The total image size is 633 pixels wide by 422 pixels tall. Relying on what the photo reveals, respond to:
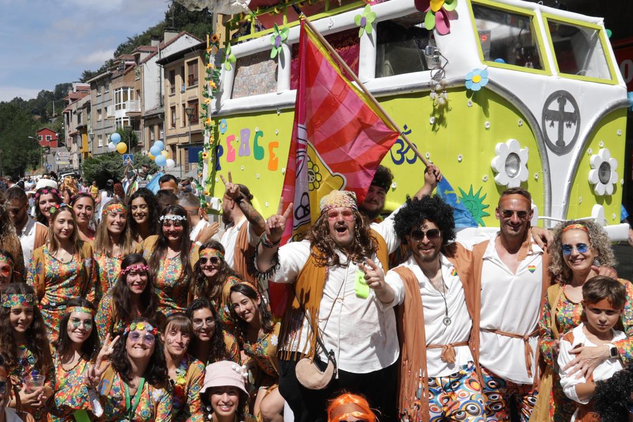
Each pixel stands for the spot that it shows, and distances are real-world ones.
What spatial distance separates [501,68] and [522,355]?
2.29m

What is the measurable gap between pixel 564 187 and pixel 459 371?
7.47ft

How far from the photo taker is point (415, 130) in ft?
18.6

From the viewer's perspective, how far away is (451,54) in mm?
5468

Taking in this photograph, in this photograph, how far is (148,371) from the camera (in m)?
4.04

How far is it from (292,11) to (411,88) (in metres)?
1.80

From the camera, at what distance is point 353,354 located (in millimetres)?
3992

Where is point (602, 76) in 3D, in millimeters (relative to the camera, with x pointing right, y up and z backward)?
(2417, 1154, -6497)

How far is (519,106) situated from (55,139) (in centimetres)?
7742

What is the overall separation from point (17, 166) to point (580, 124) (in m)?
68.1

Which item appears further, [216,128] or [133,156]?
[133,156]

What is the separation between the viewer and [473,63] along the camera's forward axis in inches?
211

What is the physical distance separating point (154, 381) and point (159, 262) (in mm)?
1207

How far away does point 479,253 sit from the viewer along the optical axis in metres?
4.42

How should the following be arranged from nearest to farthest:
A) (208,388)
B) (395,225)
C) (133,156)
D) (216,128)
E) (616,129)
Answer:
(208,388)
(395,225)
(616,129)
(216,128)
(133,156)

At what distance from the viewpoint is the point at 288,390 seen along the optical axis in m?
4.14

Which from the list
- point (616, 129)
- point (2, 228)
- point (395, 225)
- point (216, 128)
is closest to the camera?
point (395, 225)

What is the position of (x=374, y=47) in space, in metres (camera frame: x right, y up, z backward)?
(0.46, 1.35, -5.97)

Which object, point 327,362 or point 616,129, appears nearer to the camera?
point 327,362

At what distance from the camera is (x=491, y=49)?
18.7ft

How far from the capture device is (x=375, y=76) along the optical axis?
594 cm

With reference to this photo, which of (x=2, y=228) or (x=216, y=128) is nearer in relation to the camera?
(x=2, y=228)

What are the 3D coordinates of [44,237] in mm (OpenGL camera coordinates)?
(-2431, -235, -6004)
